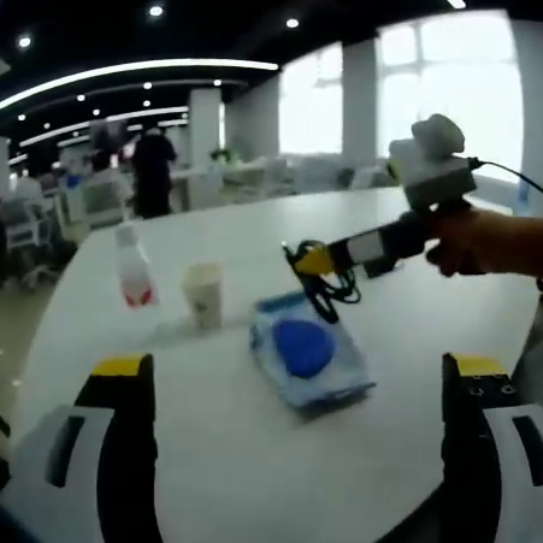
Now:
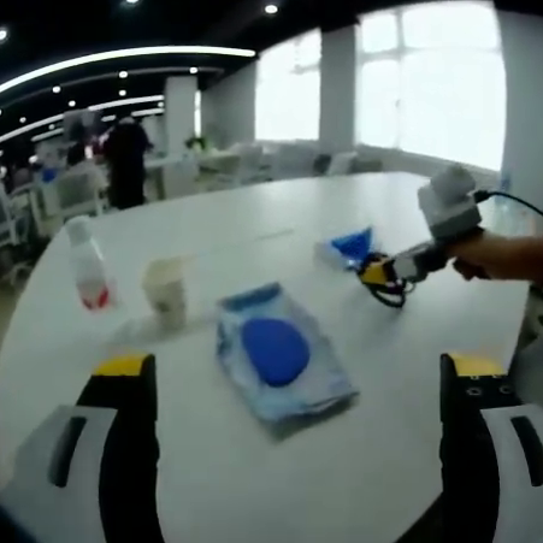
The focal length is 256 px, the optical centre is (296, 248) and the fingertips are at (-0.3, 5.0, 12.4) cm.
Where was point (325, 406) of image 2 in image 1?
[346, 394]
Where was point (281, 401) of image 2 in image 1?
[306, 390]
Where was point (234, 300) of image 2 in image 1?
[266, 302]
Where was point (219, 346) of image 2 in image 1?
[252, 342]
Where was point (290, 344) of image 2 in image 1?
[316, 343]
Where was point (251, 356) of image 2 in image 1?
[280, 352]
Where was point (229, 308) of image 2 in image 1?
[261, 310]
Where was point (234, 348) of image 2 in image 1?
[265, 345]
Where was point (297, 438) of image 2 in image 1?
[320, 423]
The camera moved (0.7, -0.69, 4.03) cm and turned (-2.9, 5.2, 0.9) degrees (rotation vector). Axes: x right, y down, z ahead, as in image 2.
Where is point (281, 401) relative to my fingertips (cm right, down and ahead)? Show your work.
Match in image 1: (306, 390)
Lens distortion: too large to triangulate
Depth by eye: about 22.2 cm
Right of the camera: about -1.5 cm
Down from the camera: about 15.3 cm
From the fingertips = (right, down, depth) - fingertips = (-1.5, 15.3, 22.2) - (-0.3, 5.0, 12.4) = (-1.2, 10.3, 9.8) cm
If I closed now, would that point be between the fingertips? no
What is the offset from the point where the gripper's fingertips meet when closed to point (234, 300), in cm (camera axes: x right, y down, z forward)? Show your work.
Match in image 1: (266, 302)
Lens distortion: small
Without the rotation = (266, 302) rotated by (2.9, -5.2, -0.9) degrees = (243, 290)
Parallax in y = 290 - 300 = -10 px
Pixels from centre = 290 - 248 = 42 px
Depth = (focal length * move down - pixels from centre * move ahead) / parallax = (256 * (-0.69) - 42 * 4.03) / (-10) = (-176.64 - 169.26) / (-10) = -345.9 / (-10) = 34.6 cm
Right of the camera: about -8.7 cm
Down from the camera: about 7.3 cm
From the fingertips = (right, down, depth) - fingertips = (-8.7, 7.3, 34.6) - (-0.3, 5.0, 12.4) = (-8.4, 2.3, 22.2) cm
If I closed now, would that point be between the fingertips? no
